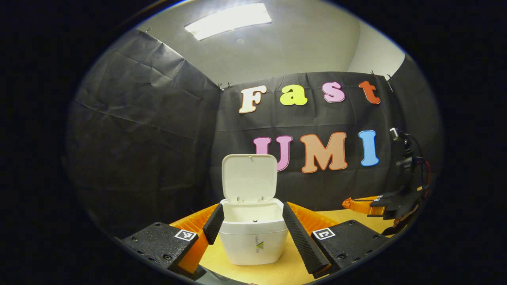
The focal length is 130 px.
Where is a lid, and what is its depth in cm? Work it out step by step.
Pixel: (248, 169)
Endpoints: (222, 178), (276, 177)
Size in the image = √((276 - 222)² + (178 - 177)²) = 54 px
Real size ≈ 19.7 cm
Depth = focal length × real size / size in the image = 130 × 19.7 / 54 = 47.4 cm
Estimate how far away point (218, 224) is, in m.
0.109
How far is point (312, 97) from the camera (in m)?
0.863
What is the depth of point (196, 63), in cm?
162.3
